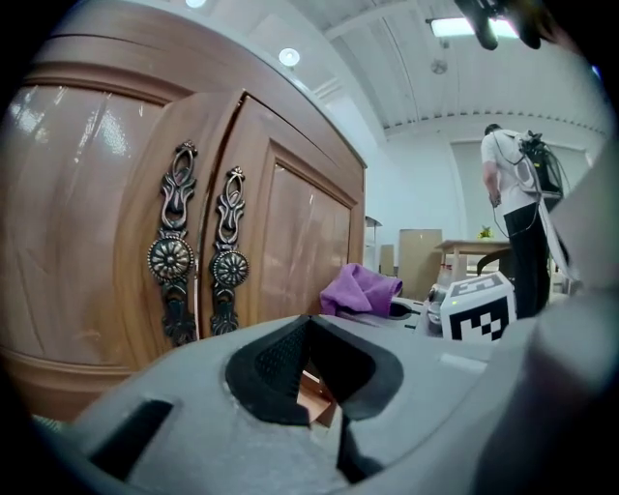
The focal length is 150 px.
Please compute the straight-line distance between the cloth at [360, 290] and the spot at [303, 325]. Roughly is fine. 10 cm
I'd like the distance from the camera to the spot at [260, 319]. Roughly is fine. 12 cm
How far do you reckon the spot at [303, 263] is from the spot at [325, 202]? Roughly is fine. 9 cm
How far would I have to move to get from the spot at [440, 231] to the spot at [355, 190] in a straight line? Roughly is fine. 215 cm
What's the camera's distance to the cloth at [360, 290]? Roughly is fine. 17 cm
